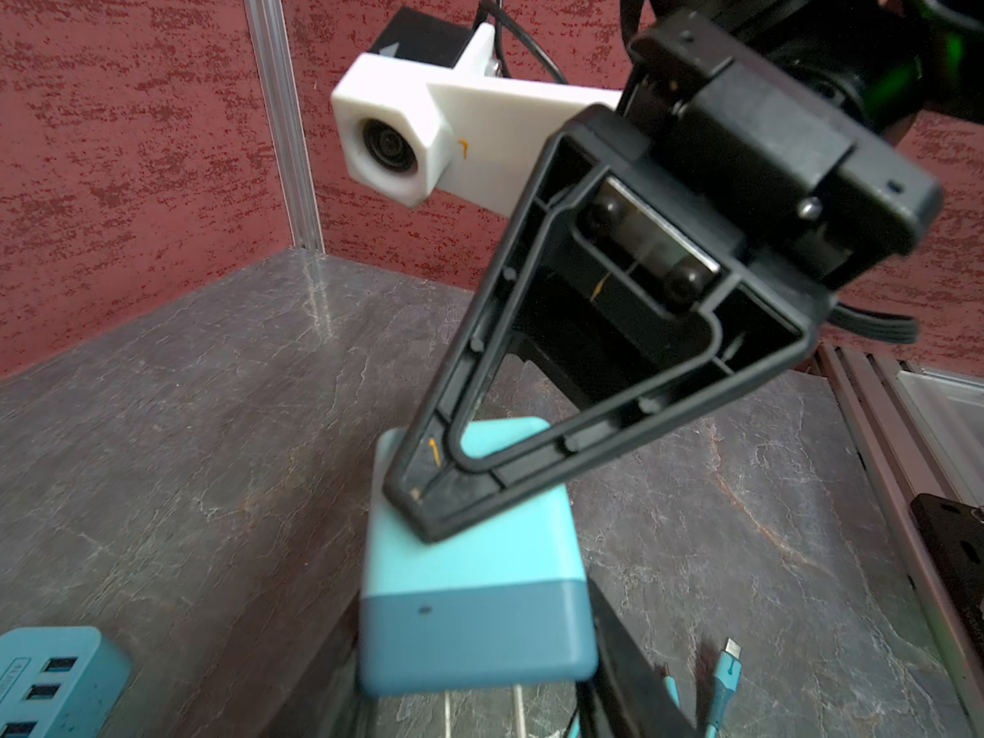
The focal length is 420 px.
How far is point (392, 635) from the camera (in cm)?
6.9
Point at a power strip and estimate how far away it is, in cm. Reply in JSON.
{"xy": [44, 682], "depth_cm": 18.0}
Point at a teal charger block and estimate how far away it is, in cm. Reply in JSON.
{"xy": [475, 606], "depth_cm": 7.1}
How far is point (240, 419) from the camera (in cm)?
34.8
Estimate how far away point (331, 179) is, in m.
0.632
